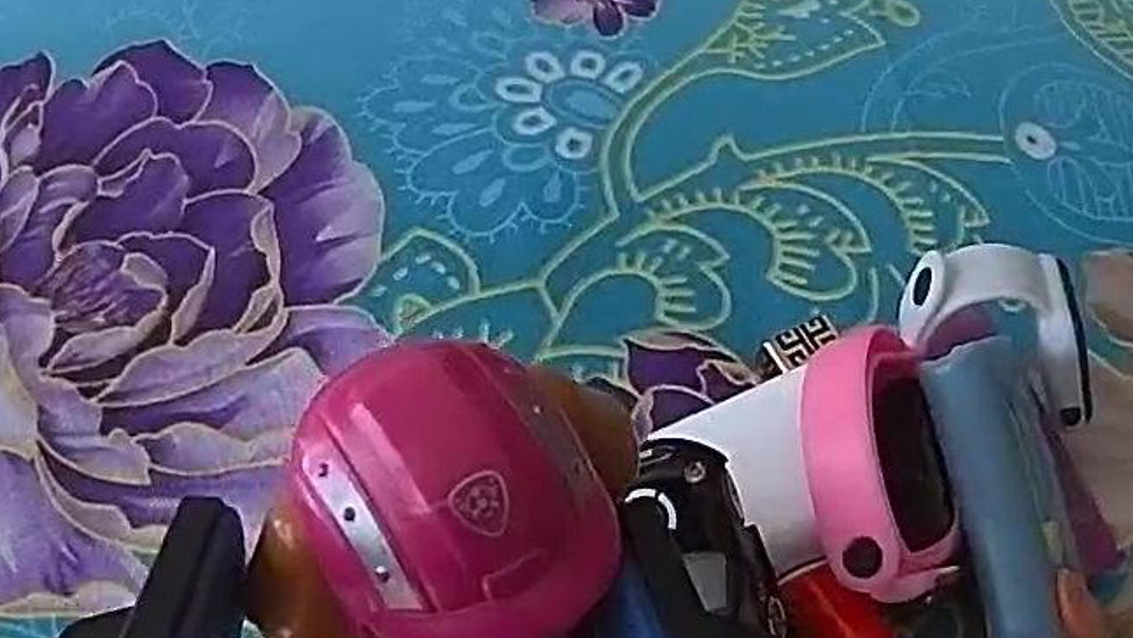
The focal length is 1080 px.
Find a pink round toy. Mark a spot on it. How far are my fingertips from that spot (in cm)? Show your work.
Where the fingertips would meet: at (405, 524), depth ≈ 13.1 cm
Pink round toy: at (459, 523), depth ≈ 10.1 cm
Ahead = object depth - fingertip depth = 10.1 - 13.1 = -3.0 cm
Right of the fingertips ≈ 0.5 cm
Down from the fingertips ≈ -0.8 cm
Total distance = √(ahead² + right² + down²) = √((-3.0)² + 0.5² + (-0.8)²) = 3.1 cm
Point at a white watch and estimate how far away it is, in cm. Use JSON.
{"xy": [965, 277], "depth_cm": 22.9}
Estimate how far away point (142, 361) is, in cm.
27.8
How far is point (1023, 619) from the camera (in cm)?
19.1
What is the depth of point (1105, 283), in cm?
27.6
